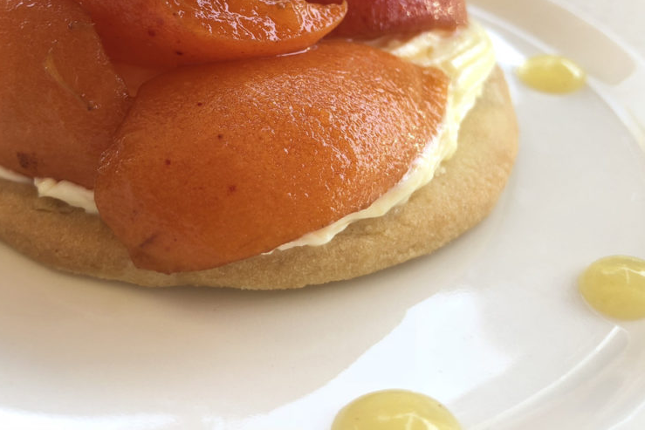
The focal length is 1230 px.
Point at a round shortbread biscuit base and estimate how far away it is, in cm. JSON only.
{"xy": [271, 269], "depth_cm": 16.0}
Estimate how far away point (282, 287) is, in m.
0.160
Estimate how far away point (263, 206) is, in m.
0.154
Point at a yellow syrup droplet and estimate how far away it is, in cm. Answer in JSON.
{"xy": [629, 288], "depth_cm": 16.1}
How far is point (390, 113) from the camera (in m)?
0.166
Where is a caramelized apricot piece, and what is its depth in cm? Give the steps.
Pixel: (261, 151)
Endpoints: (100, 209), (446, 86)
Size in the image = sqrt((446 - 100)^2 + (209 - 86)^2) = 367 px
Physical size: about 4.7 cm
Depth = focal length * physical size / size in the image = 1230 * 4.7 / 367 = 15.8 cm
